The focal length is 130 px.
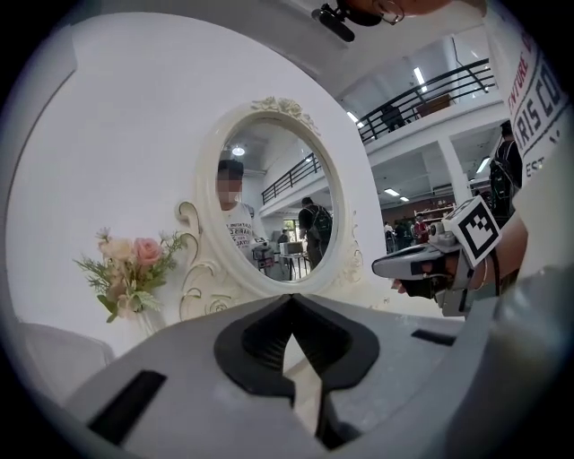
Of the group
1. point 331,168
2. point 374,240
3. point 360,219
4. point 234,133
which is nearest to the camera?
point 234,133

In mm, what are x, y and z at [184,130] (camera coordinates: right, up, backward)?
(-255, 243, -242)

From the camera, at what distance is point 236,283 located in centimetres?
27.8

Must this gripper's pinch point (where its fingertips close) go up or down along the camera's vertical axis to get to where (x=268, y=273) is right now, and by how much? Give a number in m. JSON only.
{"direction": "down", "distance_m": 0.068}

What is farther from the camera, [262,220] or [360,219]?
[360,219]

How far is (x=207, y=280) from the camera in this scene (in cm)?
24.8

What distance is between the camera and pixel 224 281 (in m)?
0.266

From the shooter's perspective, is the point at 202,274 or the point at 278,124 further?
the point at 278,124

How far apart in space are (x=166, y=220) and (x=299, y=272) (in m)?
0.368

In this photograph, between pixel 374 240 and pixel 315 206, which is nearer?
pixel 315 206

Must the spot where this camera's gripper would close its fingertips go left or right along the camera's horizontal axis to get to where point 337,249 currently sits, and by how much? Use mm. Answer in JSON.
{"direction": "right", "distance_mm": 182}

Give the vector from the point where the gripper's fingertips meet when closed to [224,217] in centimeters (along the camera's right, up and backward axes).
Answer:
(-14.9, 7.9, -17.8)

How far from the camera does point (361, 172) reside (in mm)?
764

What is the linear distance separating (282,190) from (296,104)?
0.377 meters

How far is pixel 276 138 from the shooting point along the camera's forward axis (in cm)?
43.1

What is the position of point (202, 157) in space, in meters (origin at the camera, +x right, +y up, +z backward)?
(-0.196, 0.164, -0.260)

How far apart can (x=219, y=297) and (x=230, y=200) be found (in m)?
0.222

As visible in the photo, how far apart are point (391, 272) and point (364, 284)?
0.488m

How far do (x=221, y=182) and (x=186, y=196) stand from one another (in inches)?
3.51

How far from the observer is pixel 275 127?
431 millimetres

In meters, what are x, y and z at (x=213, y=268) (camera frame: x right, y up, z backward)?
(-0.155, -0.084, -0.256)

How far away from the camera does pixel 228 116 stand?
298 mm

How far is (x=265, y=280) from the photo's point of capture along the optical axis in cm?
31.1

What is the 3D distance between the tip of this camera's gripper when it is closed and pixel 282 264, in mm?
276

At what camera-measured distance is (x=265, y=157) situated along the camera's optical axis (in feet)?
1.306

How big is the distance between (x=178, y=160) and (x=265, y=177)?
236 millimetres

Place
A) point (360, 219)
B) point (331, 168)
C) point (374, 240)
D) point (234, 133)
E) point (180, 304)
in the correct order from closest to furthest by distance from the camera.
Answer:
point (180, 304)
point (234, 133)
point (331, 168)
point (360, 219)
point (374, 240)
